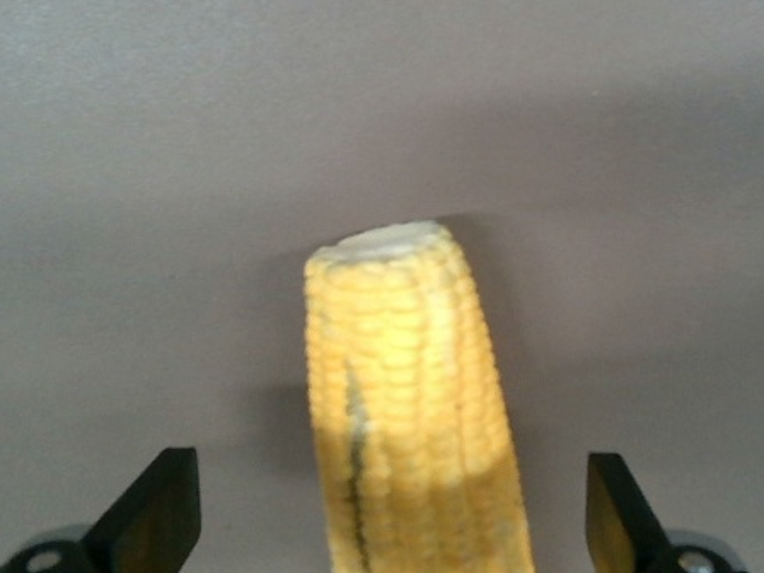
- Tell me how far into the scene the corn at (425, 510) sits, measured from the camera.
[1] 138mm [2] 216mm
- [1]
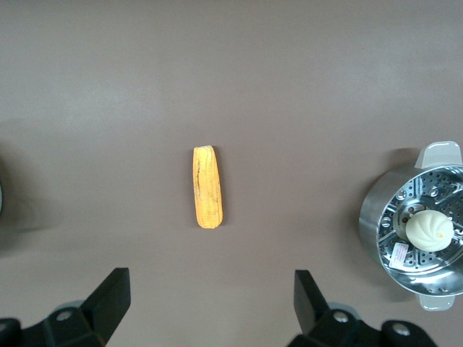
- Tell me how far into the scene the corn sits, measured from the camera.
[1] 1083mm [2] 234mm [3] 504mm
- [3]
